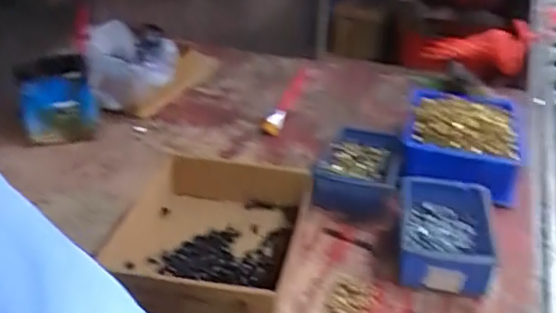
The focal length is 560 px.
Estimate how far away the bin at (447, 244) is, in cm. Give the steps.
Endpoints: (447, 179), (447, 291)
Real size ≈ 12.2 cm
Size in the image = 291 − 179 = 112 px
Depth = focal length × real size ÷ size in the image = 560 × 12.2 ÷ 112 = 61.0 cm
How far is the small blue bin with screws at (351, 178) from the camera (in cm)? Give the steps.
Endpoints: (356, 128), (356, 218)
Real size ≈ 11.7 cm
Size in the image = 218 − 128 = 90 px
Depth = focal length × real size ÷ size in the image = 560 × 11.7 ÷ 90 = 72.8 cm
